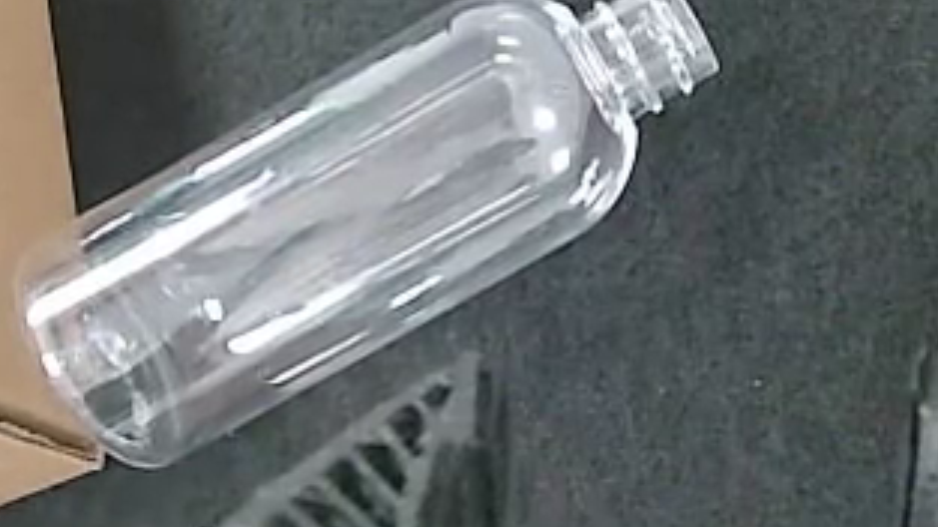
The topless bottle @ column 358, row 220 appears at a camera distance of 203 millimeters.
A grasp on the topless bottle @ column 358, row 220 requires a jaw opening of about 40 millimeters.
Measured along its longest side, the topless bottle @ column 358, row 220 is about 110 millimeters.
